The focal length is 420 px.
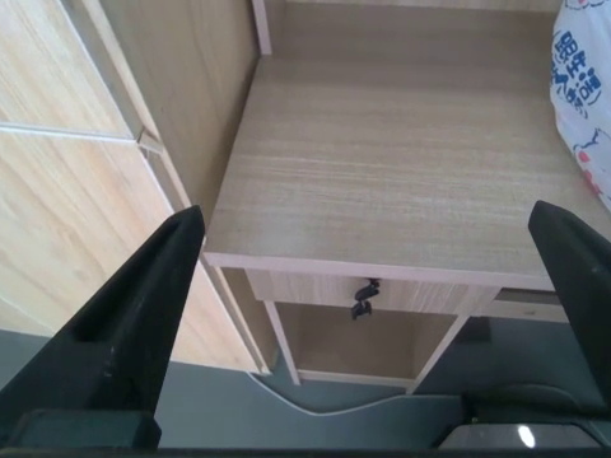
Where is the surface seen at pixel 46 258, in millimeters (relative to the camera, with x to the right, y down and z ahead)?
(-341, 40, 570)

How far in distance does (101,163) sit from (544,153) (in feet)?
1.50

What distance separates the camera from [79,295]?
0.67 m

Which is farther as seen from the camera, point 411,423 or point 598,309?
point 411,423

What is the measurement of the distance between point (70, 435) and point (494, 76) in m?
0.60

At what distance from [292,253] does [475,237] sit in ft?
0.59

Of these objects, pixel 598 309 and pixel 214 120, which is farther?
pixel 214 120

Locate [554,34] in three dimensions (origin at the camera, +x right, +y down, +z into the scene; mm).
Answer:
(282, -219, 462)

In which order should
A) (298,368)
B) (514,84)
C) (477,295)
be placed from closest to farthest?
(477,295) → (514,84) → (298,368)

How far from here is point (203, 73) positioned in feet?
1.42

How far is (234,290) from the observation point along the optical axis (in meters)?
0.63

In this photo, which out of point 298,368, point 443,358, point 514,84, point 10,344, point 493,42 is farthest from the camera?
point 10,344

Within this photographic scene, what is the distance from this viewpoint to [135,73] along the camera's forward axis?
316 mm

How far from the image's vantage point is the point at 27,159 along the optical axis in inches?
15.37

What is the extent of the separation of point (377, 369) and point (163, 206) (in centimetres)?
64.8

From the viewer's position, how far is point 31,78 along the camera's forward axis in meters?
0.31

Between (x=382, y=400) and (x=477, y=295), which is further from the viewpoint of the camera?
(x=382, y=400)

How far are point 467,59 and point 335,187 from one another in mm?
294

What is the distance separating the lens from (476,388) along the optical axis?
975 mm

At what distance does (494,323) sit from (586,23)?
2.709ft

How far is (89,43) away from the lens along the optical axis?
0.913ft

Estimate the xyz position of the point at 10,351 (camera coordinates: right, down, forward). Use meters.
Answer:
(-0.759, 0.318, 1.114)

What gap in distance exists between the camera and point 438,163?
458 mm
